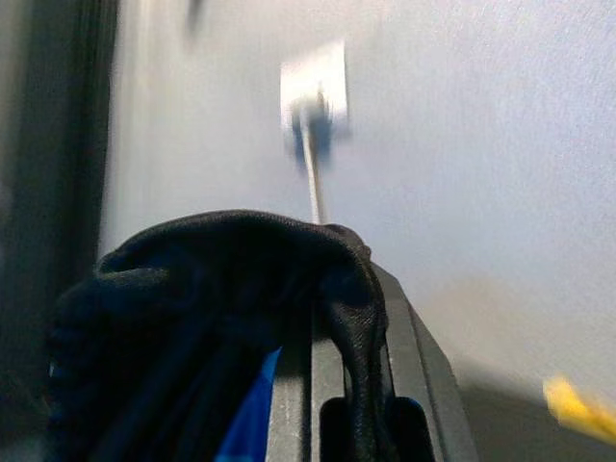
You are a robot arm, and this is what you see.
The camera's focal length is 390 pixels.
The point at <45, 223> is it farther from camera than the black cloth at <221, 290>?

yes

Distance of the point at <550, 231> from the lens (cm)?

25.9 cm

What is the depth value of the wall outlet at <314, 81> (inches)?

15.4 in

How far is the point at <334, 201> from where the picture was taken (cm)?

36.2 cm

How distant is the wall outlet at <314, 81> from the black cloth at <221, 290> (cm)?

33.9 cm

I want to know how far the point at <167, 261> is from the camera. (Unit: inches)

3.5 in

